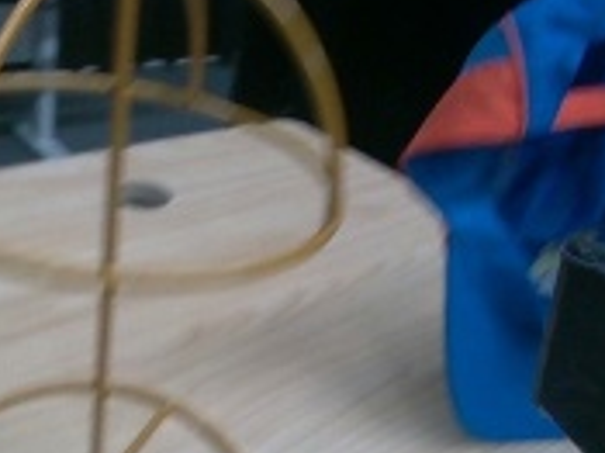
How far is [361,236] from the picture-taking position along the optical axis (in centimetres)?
63.0

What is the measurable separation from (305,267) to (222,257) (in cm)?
6.2

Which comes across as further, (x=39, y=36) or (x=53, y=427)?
(x=39, y=36)

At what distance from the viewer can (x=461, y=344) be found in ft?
1.357

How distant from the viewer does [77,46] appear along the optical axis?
2.426 m

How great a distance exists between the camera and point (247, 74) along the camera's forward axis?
1741mm

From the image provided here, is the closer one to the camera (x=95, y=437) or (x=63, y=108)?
(x=95, y=437)

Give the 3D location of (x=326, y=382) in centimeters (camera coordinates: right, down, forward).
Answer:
(1.3, 9.3, 45.6)

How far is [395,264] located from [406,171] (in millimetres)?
228

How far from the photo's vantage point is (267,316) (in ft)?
1.642

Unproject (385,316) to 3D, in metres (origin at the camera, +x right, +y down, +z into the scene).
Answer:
(0.054, 0.062, 0.532)

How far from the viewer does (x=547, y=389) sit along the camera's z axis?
10.3cm

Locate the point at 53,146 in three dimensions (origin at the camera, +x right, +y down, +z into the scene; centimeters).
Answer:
(-67.0, -21.7, 195.3)

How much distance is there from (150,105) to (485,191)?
2112mm

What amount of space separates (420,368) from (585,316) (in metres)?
0.405

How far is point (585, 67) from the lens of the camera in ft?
1.221

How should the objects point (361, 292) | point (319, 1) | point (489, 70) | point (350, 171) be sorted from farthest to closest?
point (319, 1) → point (350, 171) → point (361, 292) → point (489, 70)

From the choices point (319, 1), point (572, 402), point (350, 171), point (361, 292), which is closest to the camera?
point (572, 402)

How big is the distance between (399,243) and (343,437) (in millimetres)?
242

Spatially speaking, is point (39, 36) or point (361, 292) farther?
point (39, 36)

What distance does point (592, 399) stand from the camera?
95mm

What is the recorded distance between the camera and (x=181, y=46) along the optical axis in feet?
8.906

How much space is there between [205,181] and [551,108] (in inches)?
14.19
